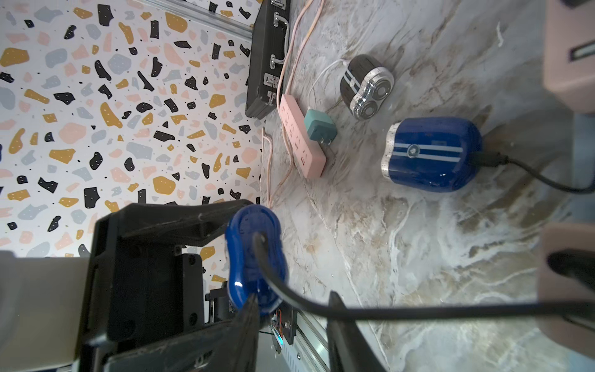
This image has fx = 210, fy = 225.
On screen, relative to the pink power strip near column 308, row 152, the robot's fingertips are lower.
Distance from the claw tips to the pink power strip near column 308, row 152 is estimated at 265 mm.
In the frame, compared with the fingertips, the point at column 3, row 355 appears lower.
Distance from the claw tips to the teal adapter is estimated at 255 mm.
